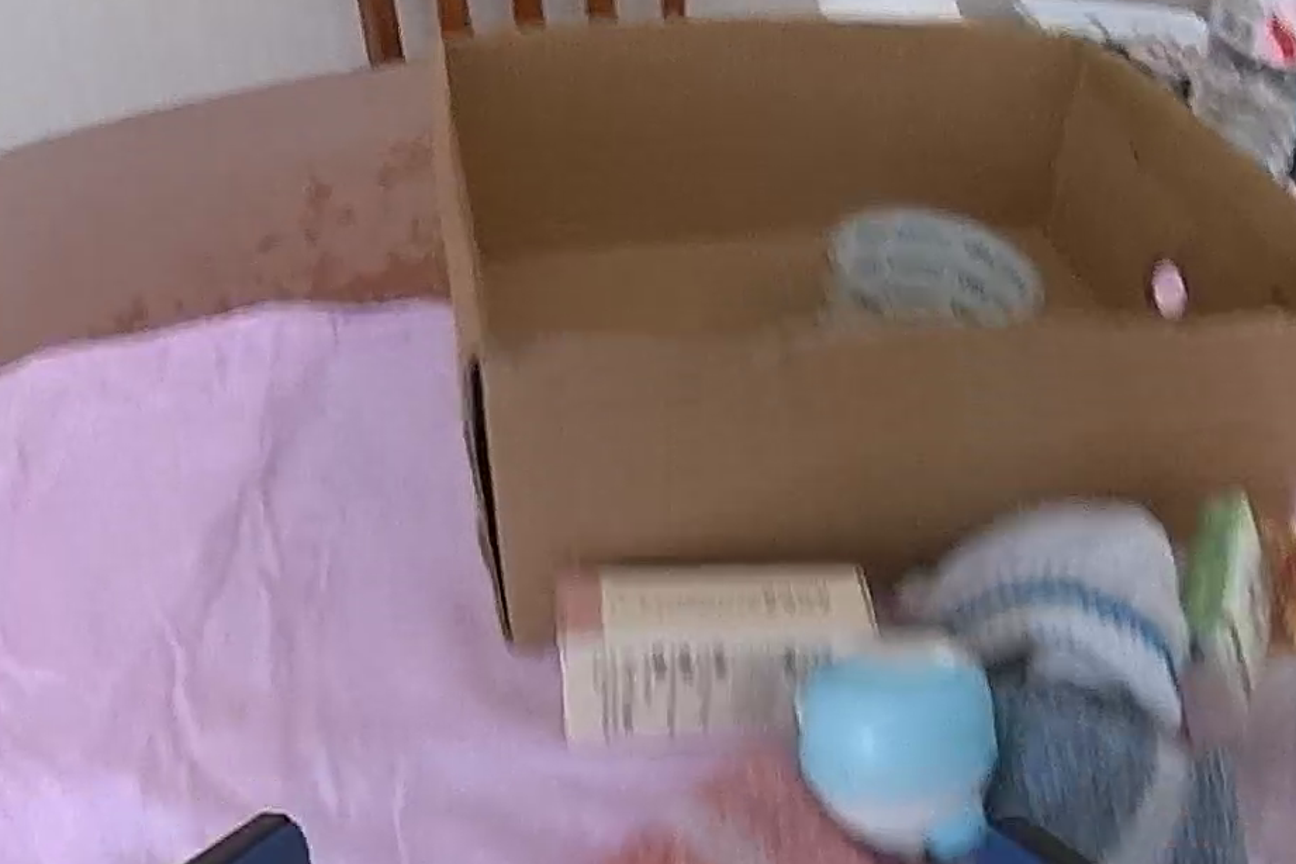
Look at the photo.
Query: If the goal is to get the open cardboard box at pixel (882, 422) nearer the photo's vertical midline, should I tap its left or right side?
Result: Right
Query: Is it false that the open cardboard box at pixel (882, 422) is bigger than the light blue toy in real life?
Result: No
Query: Could the robot's hand more easily wrap fully around the light blue toy than around the open cardboard box at pixel (882, 422)?
Result: Yes
Query: Scanning sideways across the image, starting from which edge, right or left, would the pink cloth at pixel (94, 549) turn up sooner?
Result: Left
